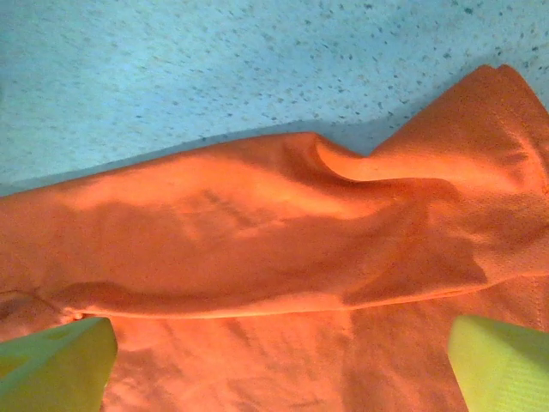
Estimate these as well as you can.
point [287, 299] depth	8.8 in
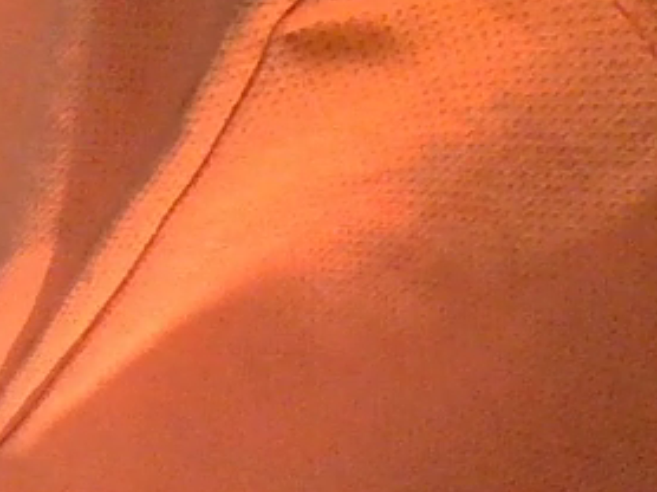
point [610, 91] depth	4.2 in
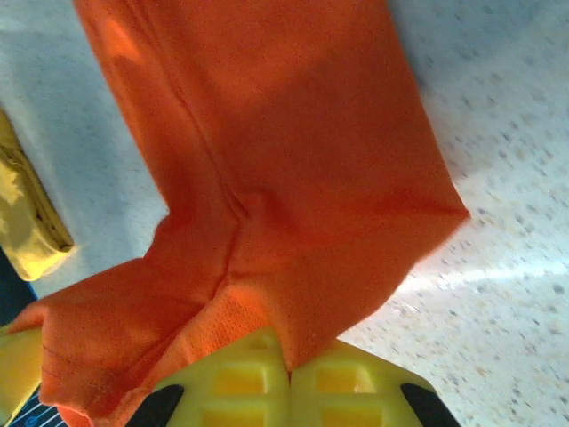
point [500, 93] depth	5.2 in
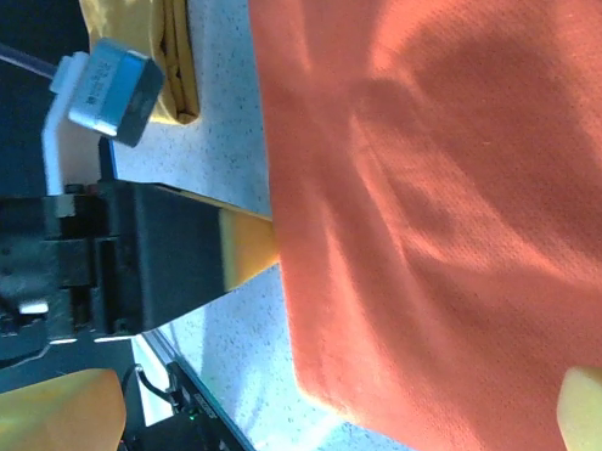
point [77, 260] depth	7.6 in
